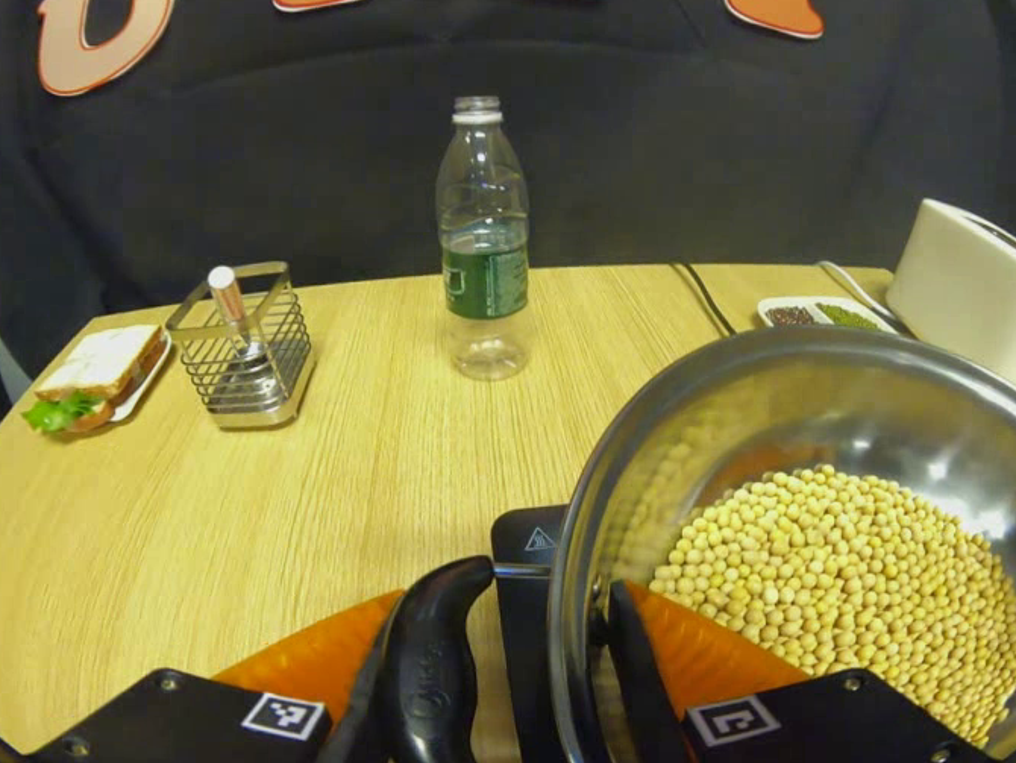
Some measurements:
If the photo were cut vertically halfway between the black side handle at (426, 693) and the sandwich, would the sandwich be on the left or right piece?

left

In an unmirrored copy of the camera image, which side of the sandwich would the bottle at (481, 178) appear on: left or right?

right

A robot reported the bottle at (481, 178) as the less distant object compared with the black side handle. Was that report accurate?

no

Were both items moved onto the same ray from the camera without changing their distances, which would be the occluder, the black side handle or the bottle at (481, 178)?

the black side handle

